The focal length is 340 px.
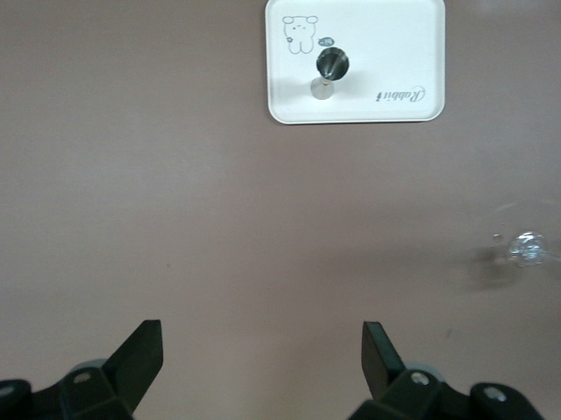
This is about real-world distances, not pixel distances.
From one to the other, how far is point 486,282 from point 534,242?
0.113 m

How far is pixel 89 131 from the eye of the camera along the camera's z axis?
58.3cm

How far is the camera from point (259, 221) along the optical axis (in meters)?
0.608

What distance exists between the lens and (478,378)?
0.650 metres

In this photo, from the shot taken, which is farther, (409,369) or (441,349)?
(441,349)

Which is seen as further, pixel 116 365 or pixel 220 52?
pixel 220 52

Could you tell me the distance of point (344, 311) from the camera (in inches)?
24.72

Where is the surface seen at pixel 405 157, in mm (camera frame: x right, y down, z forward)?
(218, -100, 607)

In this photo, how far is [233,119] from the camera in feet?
1.937

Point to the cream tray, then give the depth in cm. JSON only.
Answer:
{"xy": [386, 35], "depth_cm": 58.5}

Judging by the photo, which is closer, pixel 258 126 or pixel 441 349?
pixel 258 126

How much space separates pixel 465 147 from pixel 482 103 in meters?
0.082

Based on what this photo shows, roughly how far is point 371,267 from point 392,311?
0.095 m

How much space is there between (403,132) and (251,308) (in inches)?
16.52

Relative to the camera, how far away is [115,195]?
23.41 inches

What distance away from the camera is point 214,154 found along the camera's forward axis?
0.594 meters

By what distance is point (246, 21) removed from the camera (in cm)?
57.7

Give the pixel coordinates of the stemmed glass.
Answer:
(529, 248)

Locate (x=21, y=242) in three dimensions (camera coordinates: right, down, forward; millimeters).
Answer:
(-464, 51, 596)
